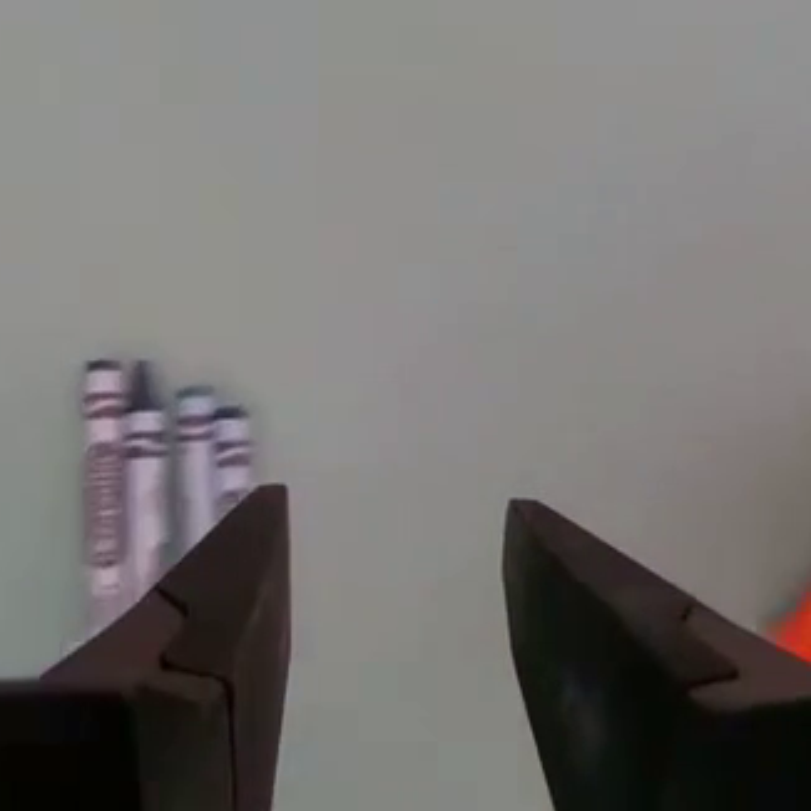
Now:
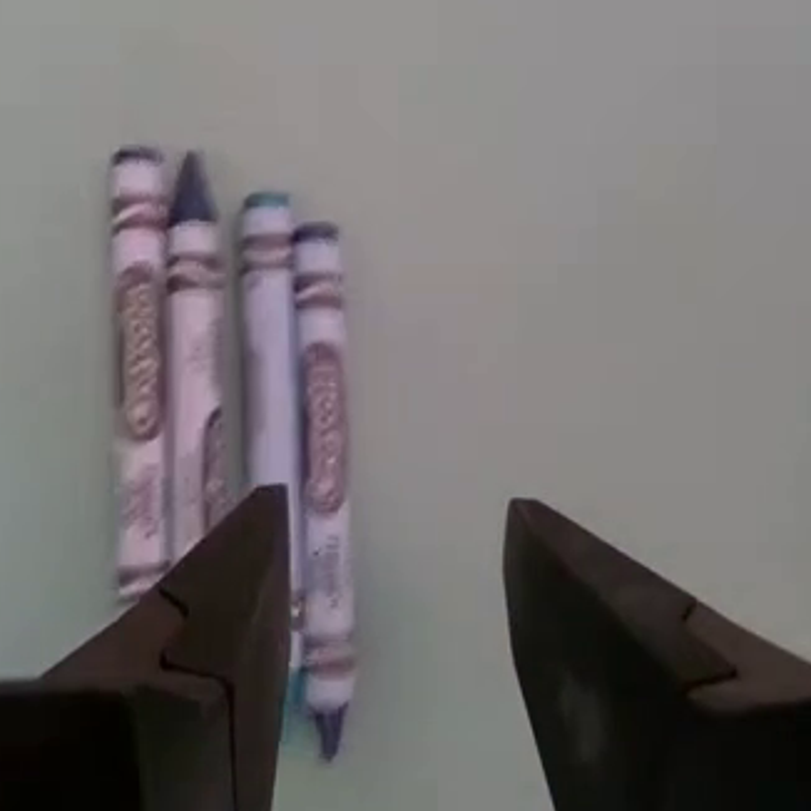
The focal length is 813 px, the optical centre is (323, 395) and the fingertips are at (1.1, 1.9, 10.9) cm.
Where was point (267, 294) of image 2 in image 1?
[194, 458]
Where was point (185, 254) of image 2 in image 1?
[139, 433]
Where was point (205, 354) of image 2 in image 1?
[153, 502]
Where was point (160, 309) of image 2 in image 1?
[120, 473]
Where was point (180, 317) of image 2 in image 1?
[135, 477]
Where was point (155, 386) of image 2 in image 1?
[116, 528]
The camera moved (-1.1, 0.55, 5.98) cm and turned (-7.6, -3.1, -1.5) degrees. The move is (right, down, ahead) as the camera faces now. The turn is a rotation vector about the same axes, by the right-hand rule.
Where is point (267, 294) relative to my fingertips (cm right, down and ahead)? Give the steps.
Same point in image 1: (194, 458)
Lens distortion: small
With the camera's turn undone = (194, 458) rotated by (7.6, 3.1, 1.5) degrees = (239, 347)
Disparity in y = 347 − 294 = 53 px
Pixels from centre = 347 − 395 = -48 px
Depth = (focal length × move down − pixels from centre × move ahead) ÷ disparity = (813 × 0.55 − (-48) × 5.98) ÷ 53 = (447.15 − (-287.04)) ÷ 53 = 734.19 ÷ 53 = 13.9 cm
Right of the camera = (x − centre x) × depth ÷ focal length = (267 − 323) × 13.9 ÷ 813 = -1.0 cm
Down from the camera = (y − centre y) × depth ÷ focal length = (294 − 395) × 13.9 ÷ 813 = -1.7 cm
From the fingertips = (right, down, depth) − fingertips = (-1.0, -1.7, 13.9) − (1.1, 1.9, 10.9) = (-2.1, -3.6, 3.0) cm
Between the fingers? no
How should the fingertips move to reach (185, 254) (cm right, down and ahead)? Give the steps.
Same point in image 1: (139, 433)
Lens distortion: small
With the camera's turn undone = (139, 433) rotated by (7.6, 3.1, 1.5) degrees = (185, 321)
Disparity in y = 321 − 254 = 67 px
Pixels from centre = 321 − 395 = -74 px
Depth = (focal length × move down − pixels from centre × move ahead) ÷ disparity = (813 × 0.55 − (-74) × 5.98) ÷ 67 = (447.15 − (-442.52)) ÷ 67 = 889.67 ÷ 67 = 13.3 cm
Right of the camera = (x − centre x) × depth ÷ focal length = (185 − 323) × 13.3 ÷ 813 = -2.3 cm
Down from the camera = (y − centre y) × depth ÷ focal length = (254 − 395) × 13.3 ÷ 813 = -2.3 cm
From the fingertips = (right, down, depth) − fingertips = (-2.3, -2.3, 13.3) − (1.1, 1.9, 10.9) = (-3.4, -4.2, 2.4) cm
Between the fingers? no
